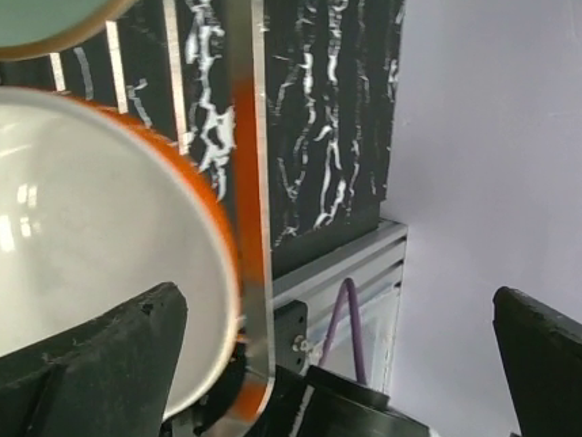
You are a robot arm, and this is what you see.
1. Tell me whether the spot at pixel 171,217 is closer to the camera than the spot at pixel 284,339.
yep
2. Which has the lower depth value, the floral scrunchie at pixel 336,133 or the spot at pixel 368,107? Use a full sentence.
I don't see a floral scrunchie.
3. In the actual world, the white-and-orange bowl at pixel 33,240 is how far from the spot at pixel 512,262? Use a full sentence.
As the crow flies, the white-and-orange bowl at pixel 33,240 to the spot at pixel 512,262 is 19.1 inches.
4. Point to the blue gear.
No blue gear in view, so I can't say.
